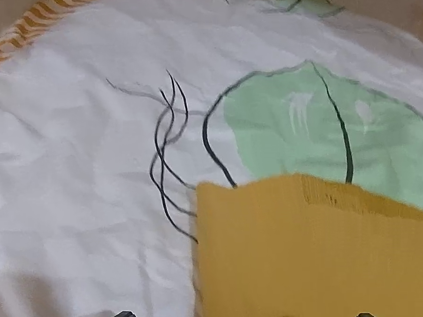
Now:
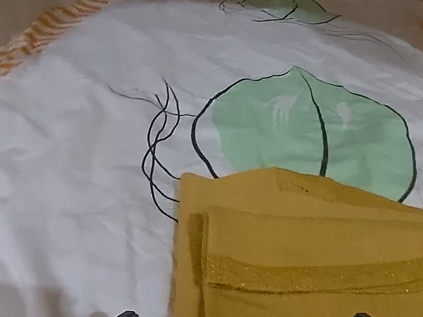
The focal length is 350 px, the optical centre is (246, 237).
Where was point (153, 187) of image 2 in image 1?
[164, 198]
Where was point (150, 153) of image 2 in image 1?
[159, 157]
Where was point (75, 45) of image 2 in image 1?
[70, 36]
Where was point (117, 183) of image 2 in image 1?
[123, 193]
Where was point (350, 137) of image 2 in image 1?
[373, 139]
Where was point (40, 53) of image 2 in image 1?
[31, 46]
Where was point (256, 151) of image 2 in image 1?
[276, 155]
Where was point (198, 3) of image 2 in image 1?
out of view
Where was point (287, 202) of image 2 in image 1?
[316, 214]
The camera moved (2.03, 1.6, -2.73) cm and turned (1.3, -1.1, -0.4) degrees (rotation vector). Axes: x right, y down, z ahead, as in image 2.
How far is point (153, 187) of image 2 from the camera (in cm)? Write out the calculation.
Same point in image 1: (164, 198)
Lens distortion: small
Without the rotation = (164, 198) rotated by (-1.3, 1.1, 0.4) degrees = (171, 206)
Disparity in y = 206 - 187 = 19 px
Pixels from centre = 206 - 237 = -31 px
Depth = (focal length * move down - pixels from centre * move ahead) / disparity = (350 * 1.6 - (-31) * (-2.73)) / 19 = (560 - 84.63) / 19 = 475.37 / 19 = 25.0 cm
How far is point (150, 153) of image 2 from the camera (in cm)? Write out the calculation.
Same point in image 1: (159, 157)
Lens distortion: too large to triangulate
Depth: about 27.1 cm
